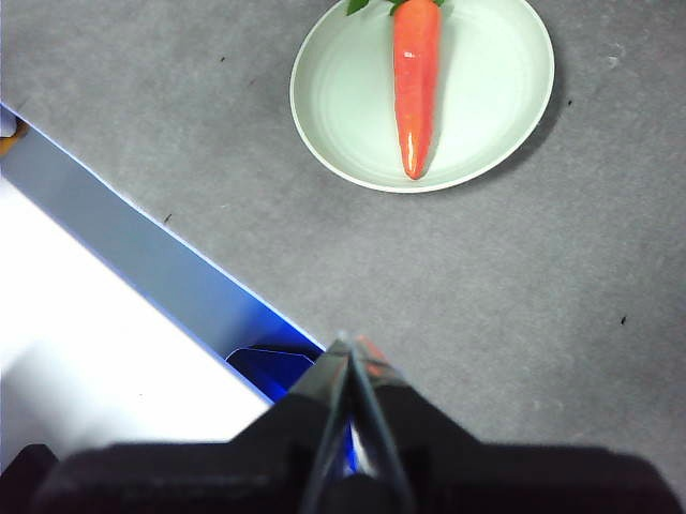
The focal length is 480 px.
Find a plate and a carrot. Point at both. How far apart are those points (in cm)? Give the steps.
Plate: pixel (482, 96), depth ≈ 37.3 cm
Carrot: pixel (417, 79), depth ≈ 35.6 cm
Gap in the image plane ≈ 5.3 cm
Depth gap = 37.3 − 35.6 = 1.7 cm
Distance = √(gap in the image plane² + depth gap²) = √(5.3² + 1.7²) = 5.6 cm
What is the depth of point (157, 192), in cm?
41.0
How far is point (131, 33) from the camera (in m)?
0.472
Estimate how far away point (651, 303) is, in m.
0.308
